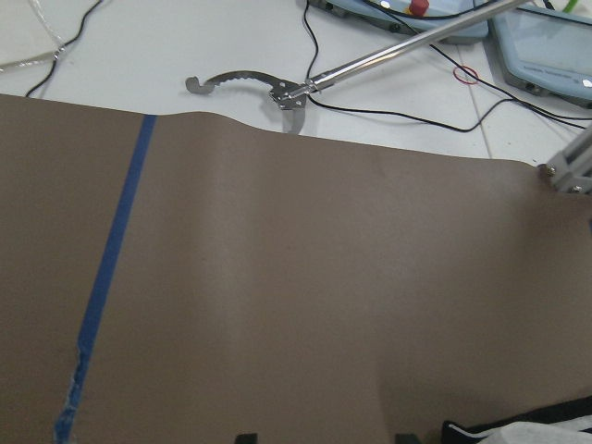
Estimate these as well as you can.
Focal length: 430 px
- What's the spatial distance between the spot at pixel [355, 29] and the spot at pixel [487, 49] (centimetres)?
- About 22.5 centimetres.
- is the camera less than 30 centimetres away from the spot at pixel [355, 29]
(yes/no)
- No
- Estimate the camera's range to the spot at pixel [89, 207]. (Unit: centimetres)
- About 29.1 centimetres from the camera.
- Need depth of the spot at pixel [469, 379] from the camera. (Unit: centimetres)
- 29.9 centimetres or so.
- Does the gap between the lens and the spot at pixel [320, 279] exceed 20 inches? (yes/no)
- No
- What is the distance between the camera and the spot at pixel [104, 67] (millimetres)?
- It's 480 millimetres away.
